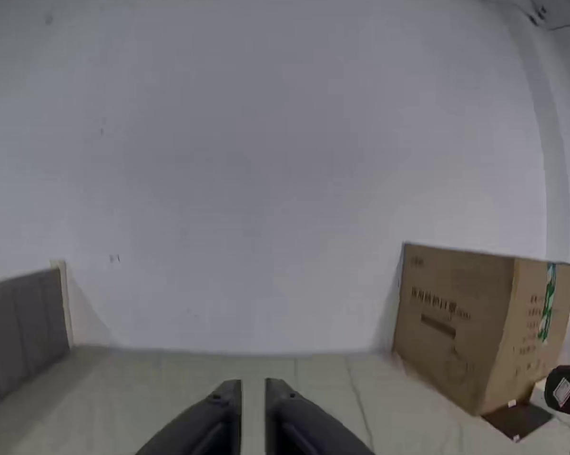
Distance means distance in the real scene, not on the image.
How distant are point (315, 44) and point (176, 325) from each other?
1.432 m

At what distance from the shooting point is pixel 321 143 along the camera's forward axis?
1.125 metres

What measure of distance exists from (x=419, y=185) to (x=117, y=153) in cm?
134.8

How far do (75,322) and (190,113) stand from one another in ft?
3.482

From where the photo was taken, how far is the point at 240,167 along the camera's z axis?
1.068 m

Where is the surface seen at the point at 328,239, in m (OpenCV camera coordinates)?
(0.179, 0.046, 1.120)

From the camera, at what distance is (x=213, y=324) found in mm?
1028

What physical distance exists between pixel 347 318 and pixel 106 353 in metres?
1.055

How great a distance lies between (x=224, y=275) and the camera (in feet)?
3.428

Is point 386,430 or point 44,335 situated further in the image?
point 44,335

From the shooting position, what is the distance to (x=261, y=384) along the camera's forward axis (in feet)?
2.581

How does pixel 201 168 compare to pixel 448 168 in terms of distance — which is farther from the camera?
pixel 448 168

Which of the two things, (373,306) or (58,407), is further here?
(373,306)

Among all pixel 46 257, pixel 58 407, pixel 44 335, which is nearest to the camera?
pixel 58 407

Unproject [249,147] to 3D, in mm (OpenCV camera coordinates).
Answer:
(-136, -330, 1076)

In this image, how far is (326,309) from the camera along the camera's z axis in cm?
111.0

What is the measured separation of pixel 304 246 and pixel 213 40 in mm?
1039

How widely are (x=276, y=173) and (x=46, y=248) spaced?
1.082m

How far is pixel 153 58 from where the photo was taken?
1.012m

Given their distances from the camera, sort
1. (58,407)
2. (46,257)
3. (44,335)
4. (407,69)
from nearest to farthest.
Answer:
(58,407), (44,335), (46,257), (407,69)

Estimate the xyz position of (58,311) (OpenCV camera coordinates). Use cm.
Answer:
(-93.7, 31.5, 81.7)

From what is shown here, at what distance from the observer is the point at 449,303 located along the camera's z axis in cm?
83.8

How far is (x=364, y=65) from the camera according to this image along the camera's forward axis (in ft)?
3.832
